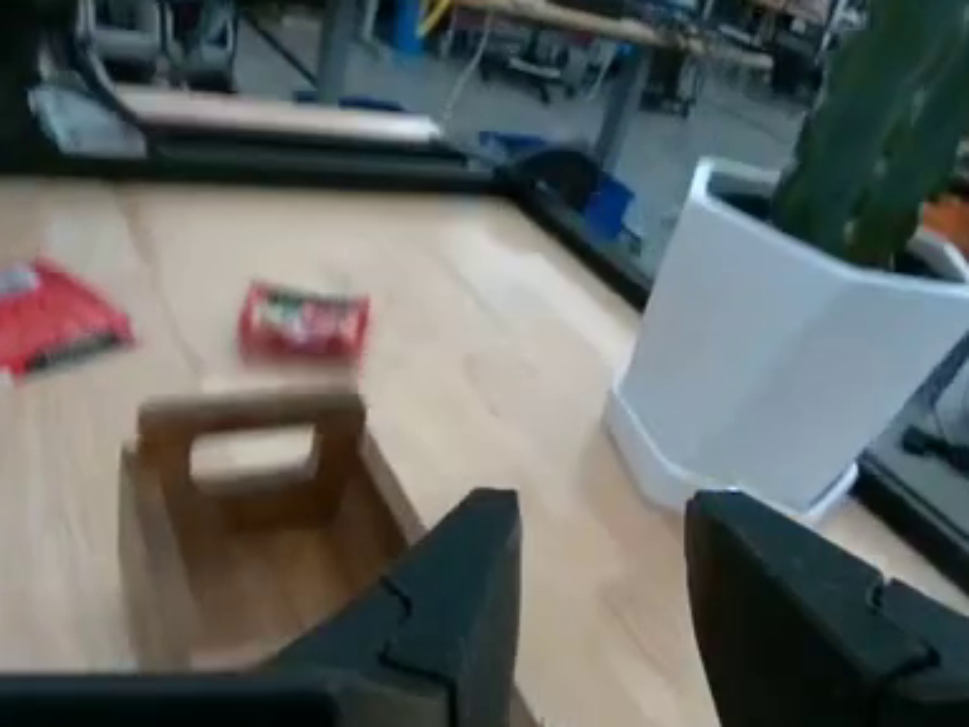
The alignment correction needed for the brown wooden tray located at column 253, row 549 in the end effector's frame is 10.5 cm to the left and 10.0 cm down.
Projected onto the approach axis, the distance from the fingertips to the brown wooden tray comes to 14.3 cm.
